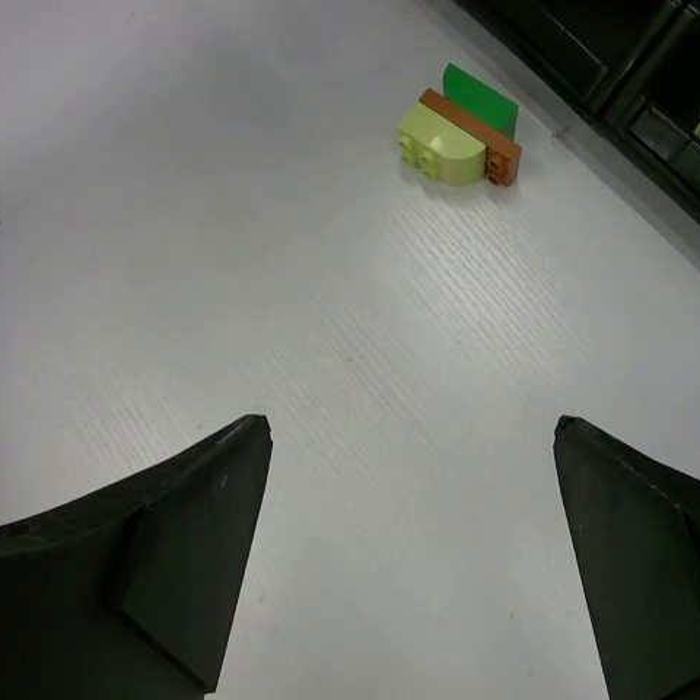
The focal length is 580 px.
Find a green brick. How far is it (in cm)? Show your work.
Location: (467, 91)
Endpoints: (444, 76), (515, 122)
Apparent size = sqrt((515 - 444)^2 + (122 - 76)^2) = 85 px
True size: about 4.7 cm
Depth = focal length * true size / apparent size = 580 * 4.7 / 85 = 32.1 cm
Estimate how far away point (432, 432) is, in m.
0.31
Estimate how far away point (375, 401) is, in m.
0.31
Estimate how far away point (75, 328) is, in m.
0.34
